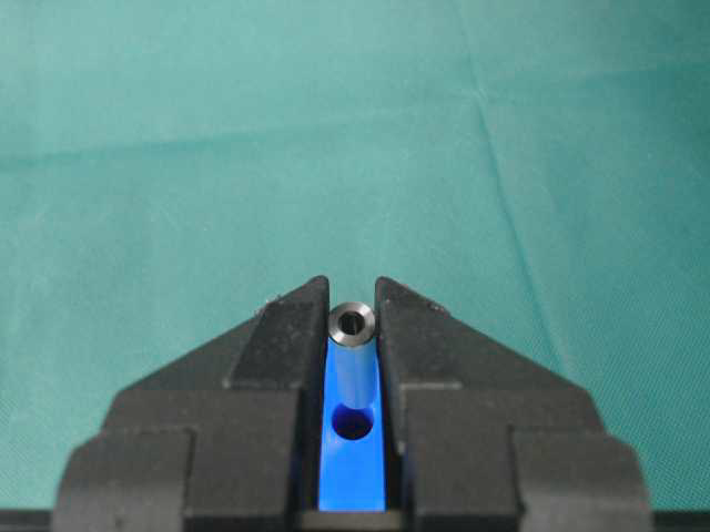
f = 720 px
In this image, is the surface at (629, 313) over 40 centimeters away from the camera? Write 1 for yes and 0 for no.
0
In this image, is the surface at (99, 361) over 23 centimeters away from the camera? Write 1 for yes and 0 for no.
1
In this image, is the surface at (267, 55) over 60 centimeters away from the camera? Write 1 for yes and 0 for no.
0
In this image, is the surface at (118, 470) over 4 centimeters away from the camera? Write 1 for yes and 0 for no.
1
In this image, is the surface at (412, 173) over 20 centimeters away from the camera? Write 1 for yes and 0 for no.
1
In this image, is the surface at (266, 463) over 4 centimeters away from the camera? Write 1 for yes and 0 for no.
1
